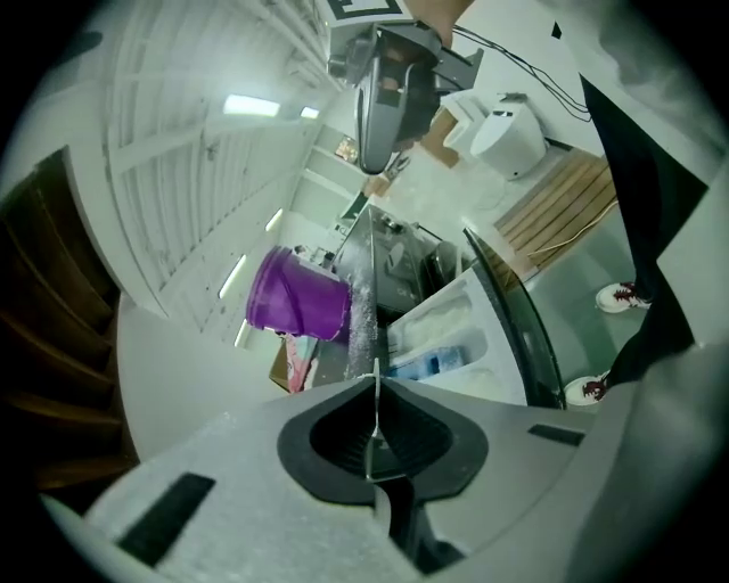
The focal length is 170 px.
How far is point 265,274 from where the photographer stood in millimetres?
240

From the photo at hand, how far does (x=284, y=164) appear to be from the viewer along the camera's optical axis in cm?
347.5

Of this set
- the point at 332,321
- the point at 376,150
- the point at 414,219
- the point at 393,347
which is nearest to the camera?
the point at 376,150

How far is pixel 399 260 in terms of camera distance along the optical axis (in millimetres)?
333

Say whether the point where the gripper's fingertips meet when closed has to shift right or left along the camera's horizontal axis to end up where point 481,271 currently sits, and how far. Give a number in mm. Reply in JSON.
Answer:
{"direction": "right", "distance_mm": 102}

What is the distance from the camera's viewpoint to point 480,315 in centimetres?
14.5

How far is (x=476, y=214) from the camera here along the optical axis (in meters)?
1.487

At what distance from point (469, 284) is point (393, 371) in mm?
150

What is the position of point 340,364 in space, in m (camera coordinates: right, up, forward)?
(-0.049, -0.116, 0.258)

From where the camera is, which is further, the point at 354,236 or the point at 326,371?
the point at 354,236

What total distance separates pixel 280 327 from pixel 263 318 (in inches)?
1.33

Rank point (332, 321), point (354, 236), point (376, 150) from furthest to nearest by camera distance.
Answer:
point (354, 236) → point (332, 321) → point (376, 150)

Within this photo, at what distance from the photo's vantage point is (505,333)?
4.56 inches

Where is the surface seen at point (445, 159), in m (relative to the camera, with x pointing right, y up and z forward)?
(1.066, 1.875, 1.978)

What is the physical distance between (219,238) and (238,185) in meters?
1.006

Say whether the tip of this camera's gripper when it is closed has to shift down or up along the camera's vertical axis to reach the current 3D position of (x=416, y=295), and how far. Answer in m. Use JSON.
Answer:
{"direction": "up", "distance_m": 0.047}

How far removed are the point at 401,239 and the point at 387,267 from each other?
0.442 ft

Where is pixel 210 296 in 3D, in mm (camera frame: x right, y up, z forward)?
(-3271, -101, 2759)

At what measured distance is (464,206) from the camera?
65.76 inches

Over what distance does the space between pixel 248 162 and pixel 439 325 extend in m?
3.687

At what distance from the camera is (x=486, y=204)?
1.392 m

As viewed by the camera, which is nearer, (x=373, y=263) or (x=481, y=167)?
(x=373, y=263)

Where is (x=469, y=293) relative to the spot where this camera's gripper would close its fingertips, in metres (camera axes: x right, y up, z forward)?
(0.094, 0.052, 0.052)

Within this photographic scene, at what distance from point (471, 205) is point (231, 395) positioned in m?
2.791

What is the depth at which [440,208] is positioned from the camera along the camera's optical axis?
205.2cm

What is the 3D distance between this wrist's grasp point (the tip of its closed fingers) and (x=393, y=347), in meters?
0.134
